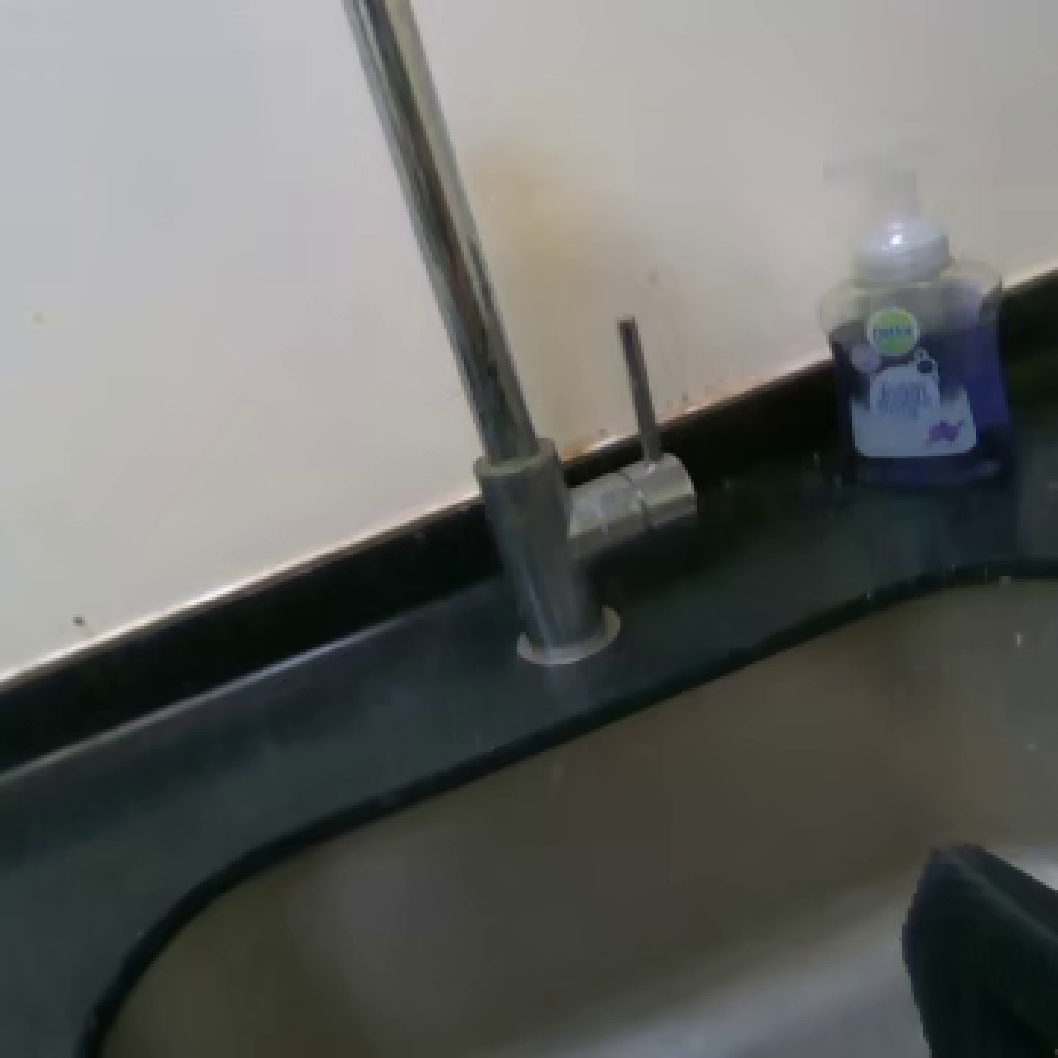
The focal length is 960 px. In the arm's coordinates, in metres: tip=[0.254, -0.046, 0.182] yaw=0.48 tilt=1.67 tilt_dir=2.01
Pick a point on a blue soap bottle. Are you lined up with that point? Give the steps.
Blue soap bottle: pixel (918, 354)
Spot straight below the gripper: below the image
Offset right in the image ≈ 0.144 m
Offset up in the image ≈ 0.315 m
Image right, in the arm's axes = (cos(yaw), sin(yaw)) = (cos(0.48), sin(0.48)) = (0.887, 0.462)
Image up, in the arm's axes = (-sin(yaw), cos(yaw)) = (-0.462, 0.887)
Move = offset right · image right + offset up · image up = 0.144 · (0.887, 0.462) + 0.315 · (-0.462, 0.887) = (-0.018, 0.346) m
Goal = tip + move = (0.254, -0.046) + (-0.018, 0.346) = (0.236, 0.300) m
Length of the move = √((-0.018)² + 0.346²) = 0.346 m
Lined up (within 0.02 m)? 0.346 ≥ 0.02, so no
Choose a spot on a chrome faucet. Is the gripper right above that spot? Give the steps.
Chrome faucet: pixel (477, 327)
Spot straight below the gripper: below the image
Offset right in the image ≈ -0.014 m
Offset up in the image ≈ 0.262 m
Image right, in the arm's axes = (cos(yaw), sin(yaw)) = (cos(0.48), sin(0.48)) = (0.887, 0.462)
Image up, in the arm's axes = (-sin(yaw), cos(yaw)) = (-0.462, 0.887)
Move = offset right · image right + offset up · image up = -0.014 · (0.887, 0.462) + 0.262 · (-0.462, 0.887) = (-0.133, 0.226) m
Goal = tip + move = (0.254, -0.046) + (-0.133, 0.226) = (0.121, 0.180) m
Length of the move = √((-0.133)² + 0.226²) = 0.262 m
Lined up (within 0.02 m)? 0.262 ≥ 0.02, so no
